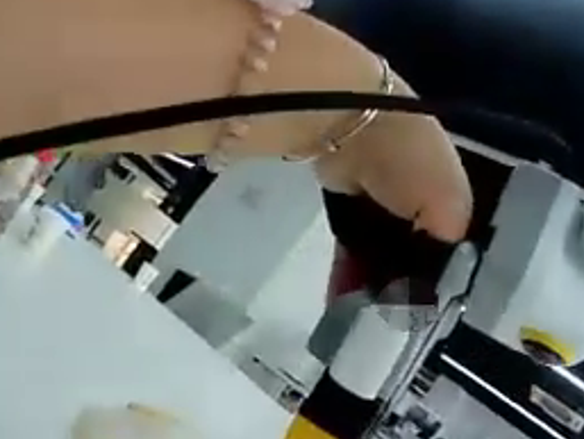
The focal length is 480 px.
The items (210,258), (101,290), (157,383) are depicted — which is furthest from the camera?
(210,258)

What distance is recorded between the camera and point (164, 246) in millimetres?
3860

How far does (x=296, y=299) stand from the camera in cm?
353.5

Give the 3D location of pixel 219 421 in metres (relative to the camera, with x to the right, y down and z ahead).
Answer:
(-0.104, 0.286, 0.637)

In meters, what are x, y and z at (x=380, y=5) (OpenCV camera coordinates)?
(0.570, -1.436, 2.911)

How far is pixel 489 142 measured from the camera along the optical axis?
125.53 inches

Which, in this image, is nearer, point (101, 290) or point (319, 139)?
point (319, 139)

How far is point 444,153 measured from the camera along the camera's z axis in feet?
0.581

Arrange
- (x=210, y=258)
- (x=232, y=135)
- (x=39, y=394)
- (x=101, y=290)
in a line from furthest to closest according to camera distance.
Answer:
(x=210, y=258)
(x=101, y=290)
(x=39, y=394)
(x=232, y=135)

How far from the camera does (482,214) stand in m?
0.181

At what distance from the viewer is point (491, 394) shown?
473.9 cm

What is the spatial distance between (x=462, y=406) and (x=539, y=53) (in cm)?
394.3

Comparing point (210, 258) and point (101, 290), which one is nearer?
point (101, 290)

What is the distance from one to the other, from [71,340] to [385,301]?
453 mm

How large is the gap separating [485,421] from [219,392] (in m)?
4.830

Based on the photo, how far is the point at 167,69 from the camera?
13.7 centimetres

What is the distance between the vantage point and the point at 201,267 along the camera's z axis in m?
3.553

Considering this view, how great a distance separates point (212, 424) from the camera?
587 mm

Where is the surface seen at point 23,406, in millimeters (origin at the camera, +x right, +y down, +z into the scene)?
(-186, 118, 276)

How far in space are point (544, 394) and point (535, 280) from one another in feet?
17.525

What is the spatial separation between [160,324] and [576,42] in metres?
2.446

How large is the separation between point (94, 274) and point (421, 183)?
3.620 ft

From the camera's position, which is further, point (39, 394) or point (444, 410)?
point (444, 410)
